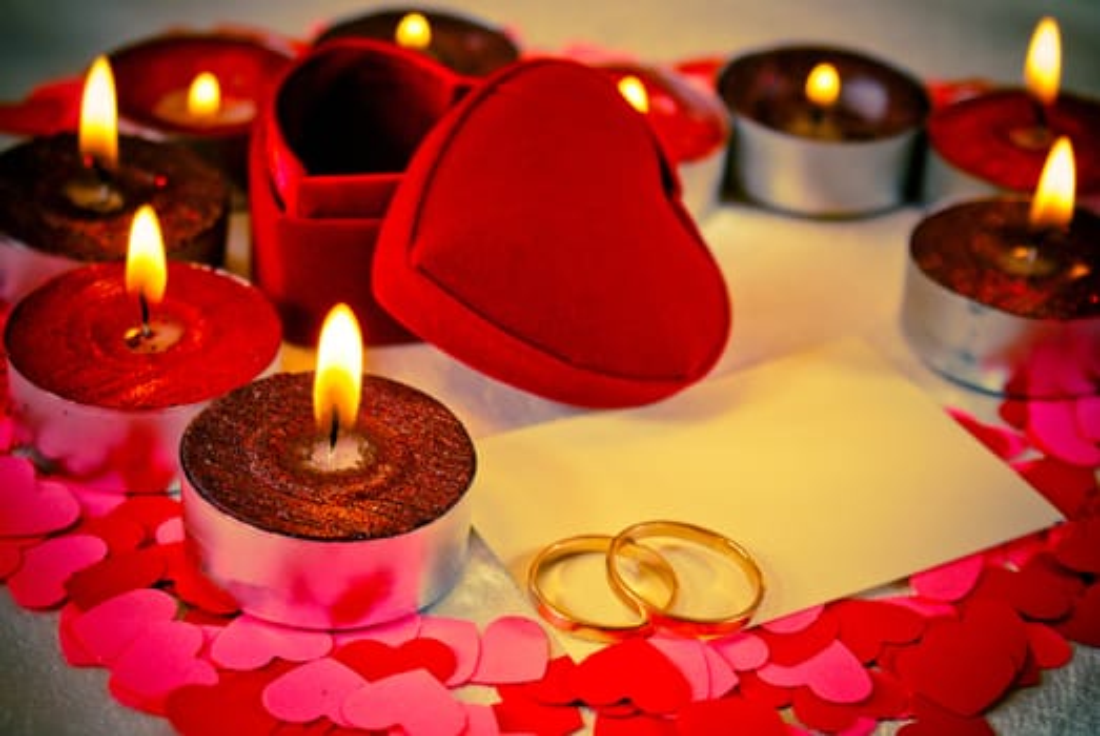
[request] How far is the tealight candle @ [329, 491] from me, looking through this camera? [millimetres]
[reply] About 319 mm.
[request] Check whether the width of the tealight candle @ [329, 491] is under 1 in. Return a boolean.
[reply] False
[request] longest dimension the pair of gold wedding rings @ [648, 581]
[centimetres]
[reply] About 3.1 cm.
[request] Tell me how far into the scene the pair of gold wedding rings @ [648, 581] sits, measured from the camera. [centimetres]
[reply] About 33.1 cm.
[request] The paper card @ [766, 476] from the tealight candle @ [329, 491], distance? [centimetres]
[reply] About 6.9 cm.
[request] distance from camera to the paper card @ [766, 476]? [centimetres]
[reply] About 35.5 cm.
